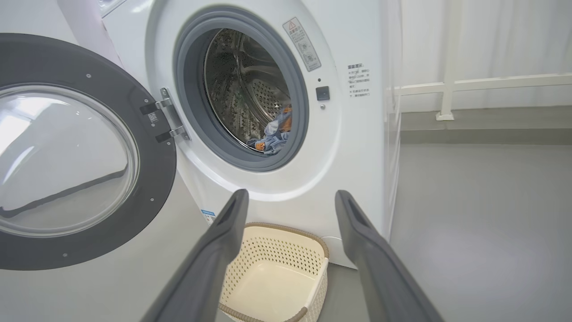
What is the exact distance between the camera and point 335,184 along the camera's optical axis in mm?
441

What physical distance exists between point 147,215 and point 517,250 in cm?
95.2

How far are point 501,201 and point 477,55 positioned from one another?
27.13 inches

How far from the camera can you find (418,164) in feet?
3.052

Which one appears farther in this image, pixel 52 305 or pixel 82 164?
pixel 52 305

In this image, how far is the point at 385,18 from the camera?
28.3 cm

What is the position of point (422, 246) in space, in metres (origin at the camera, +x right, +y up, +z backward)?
(0.389, -0.191, -0.602)

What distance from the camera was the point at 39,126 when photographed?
0.390 m

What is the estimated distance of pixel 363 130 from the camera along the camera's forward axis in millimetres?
357

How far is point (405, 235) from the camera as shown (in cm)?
64.5

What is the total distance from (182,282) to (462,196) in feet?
3.008

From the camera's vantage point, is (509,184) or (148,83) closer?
(148,83)

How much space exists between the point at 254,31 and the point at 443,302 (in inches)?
26.40

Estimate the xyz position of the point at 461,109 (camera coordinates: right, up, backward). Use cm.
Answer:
(92.3, 35.7, -109.9)

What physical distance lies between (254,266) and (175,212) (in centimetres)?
57.5

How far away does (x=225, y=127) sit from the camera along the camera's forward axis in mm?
639

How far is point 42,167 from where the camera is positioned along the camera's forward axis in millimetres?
407

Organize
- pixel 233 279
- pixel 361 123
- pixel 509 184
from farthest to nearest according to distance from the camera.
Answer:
pixel 509 184
pixel 233 279
pixel 361 123

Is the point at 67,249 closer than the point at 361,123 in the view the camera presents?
No

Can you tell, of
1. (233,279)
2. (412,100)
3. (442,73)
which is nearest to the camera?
(233,279)

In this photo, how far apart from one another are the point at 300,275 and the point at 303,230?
0.487ft

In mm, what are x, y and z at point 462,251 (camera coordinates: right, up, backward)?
(474, -193, -561)

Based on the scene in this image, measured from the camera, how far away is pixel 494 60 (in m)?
0.903
